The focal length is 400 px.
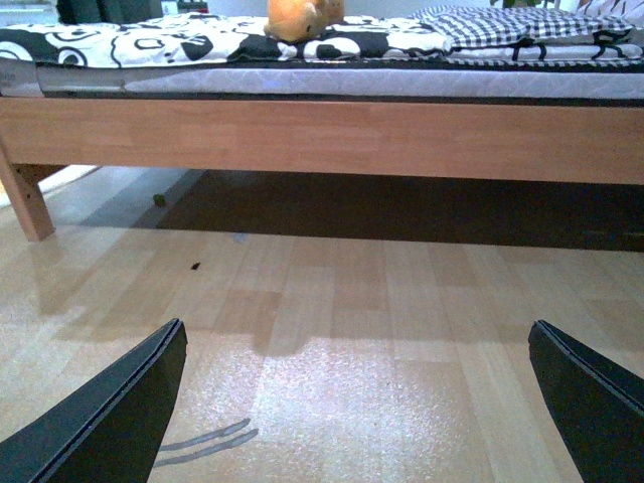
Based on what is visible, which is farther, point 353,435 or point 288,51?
point 288,51

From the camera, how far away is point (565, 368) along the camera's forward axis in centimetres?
8.8

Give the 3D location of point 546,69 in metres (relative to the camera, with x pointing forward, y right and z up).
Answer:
(0.892, 0.505, 0.396)

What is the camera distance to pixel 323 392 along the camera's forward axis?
2.424ft

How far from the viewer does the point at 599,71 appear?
0.884 meters

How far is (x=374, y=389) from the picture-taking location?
2.438 ft

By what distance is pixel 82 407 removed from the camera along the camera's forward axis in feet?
0.231

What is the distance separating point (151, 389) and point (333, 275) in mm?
958

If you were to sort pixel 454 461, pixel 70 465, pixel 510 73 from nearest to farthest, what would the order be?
pixel 70 465, pixel 454 461, pixel 510 73

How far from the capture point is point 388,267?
1.067 m

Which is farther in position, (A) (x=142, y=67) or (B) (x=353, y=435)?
(A) (x=142, y=67)

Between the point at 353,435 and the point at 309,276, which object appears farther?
the point at 309,276

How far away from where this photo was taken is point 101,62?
953 millimetres

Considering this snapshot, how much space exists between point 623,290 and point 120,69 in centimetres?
134.4

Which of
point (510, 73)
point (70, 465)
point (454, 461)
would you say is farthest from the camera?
point (510, 73)

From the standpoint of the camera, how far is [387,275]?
1.040 metres

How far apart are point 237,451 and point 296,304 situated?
0.378 meters

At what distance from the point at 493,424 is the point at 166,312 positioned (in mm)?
719

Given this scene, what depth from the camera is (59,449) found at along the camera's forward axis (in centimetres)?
6.2

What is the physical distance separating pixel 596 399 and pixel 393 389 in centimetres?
70.7

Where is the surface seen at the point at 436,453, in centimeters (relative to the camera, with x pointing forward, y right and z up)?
(62.7, 18.0, -32.7)

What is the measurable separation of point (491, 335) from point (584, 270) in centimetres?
37.7

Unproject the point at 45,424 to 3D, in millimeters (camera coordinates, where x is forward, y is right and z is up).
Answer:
(67, -47, -30)
